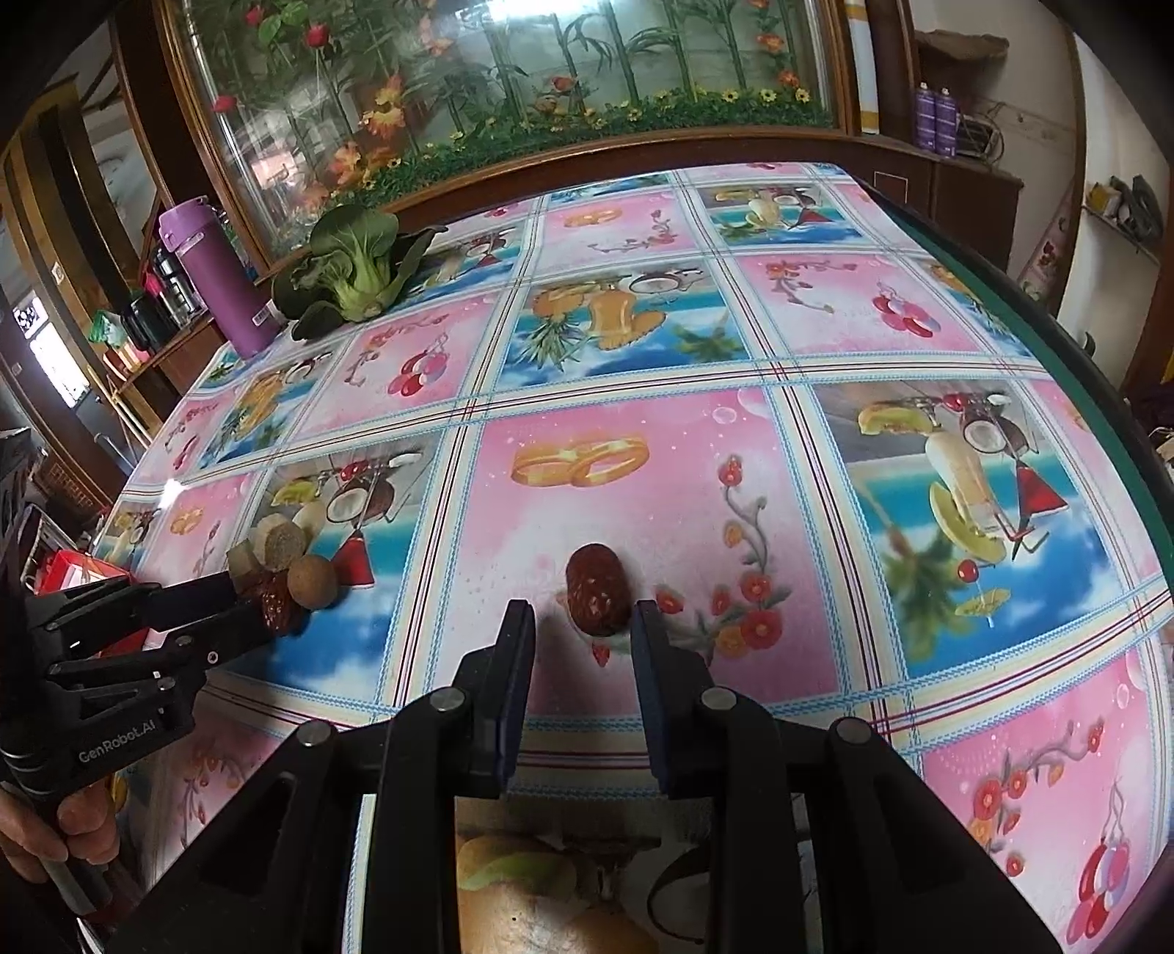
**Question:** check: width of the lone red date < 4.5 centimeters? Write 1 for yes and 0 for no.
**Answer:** 1

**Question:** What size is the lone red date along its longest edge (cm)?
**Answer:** 2.8 centimeters.

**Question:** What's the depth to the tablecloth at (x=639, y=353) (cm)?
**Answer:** 21.0 centimeters or so.

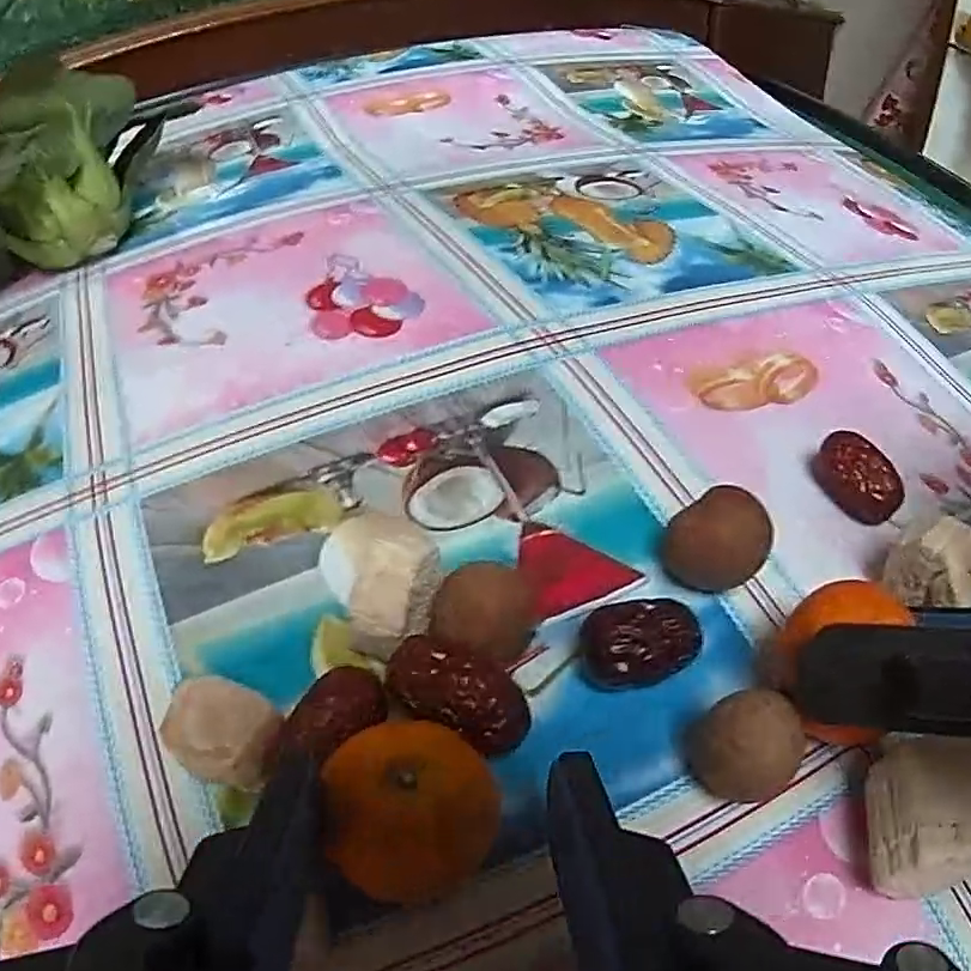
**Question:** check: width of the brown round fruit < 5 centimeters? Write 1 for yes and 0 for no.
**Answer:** 1

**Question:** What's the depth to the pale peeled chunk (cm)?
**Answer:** 14.7 centimeters or so.

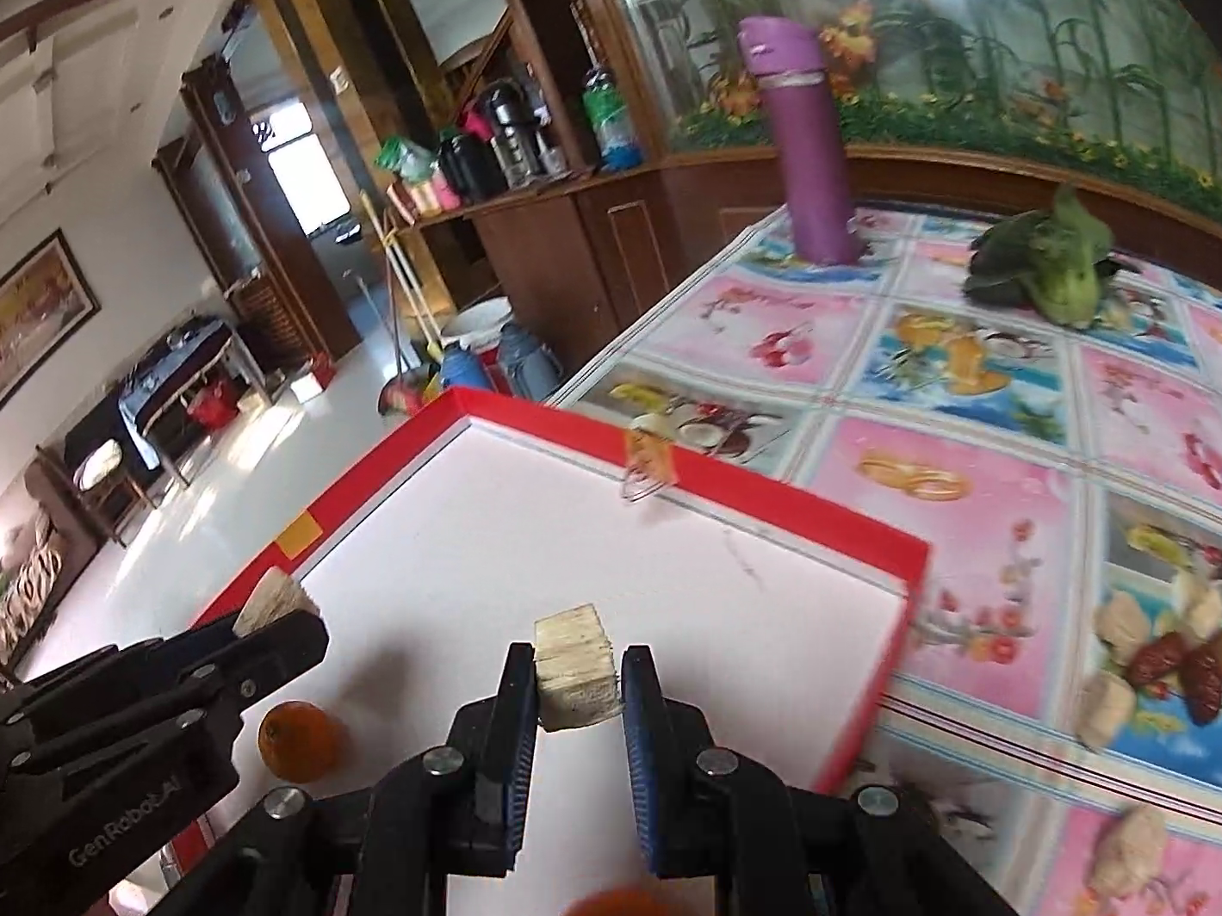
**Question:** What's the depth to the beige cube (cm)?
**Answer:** 10.9 centimeters or so.

